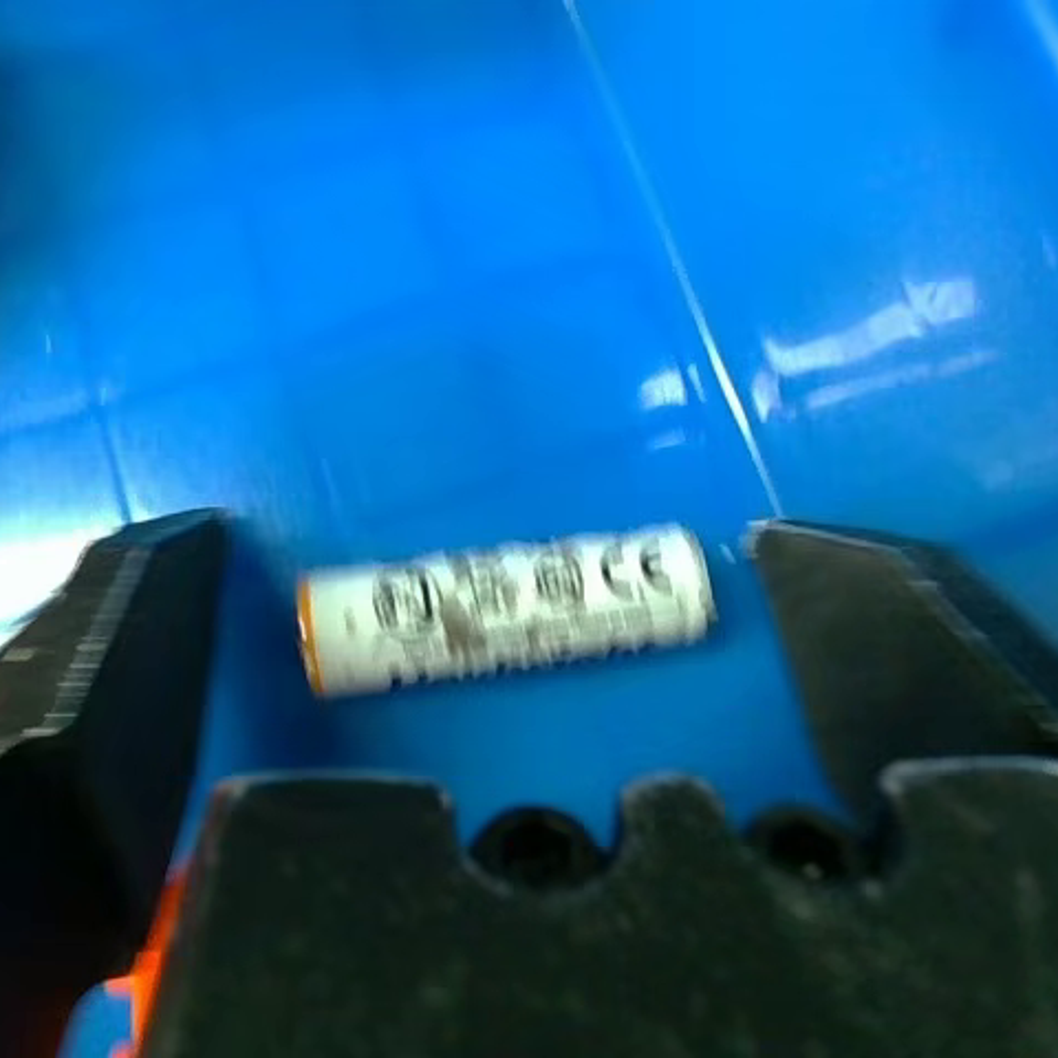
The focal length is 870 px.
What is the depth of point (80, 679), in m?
0.065
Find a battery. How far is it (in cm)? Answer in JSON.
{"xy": [508, 607], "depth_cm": 9.9}
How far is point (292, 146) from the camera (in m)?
0.123
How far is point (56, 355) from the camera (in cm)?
11.6
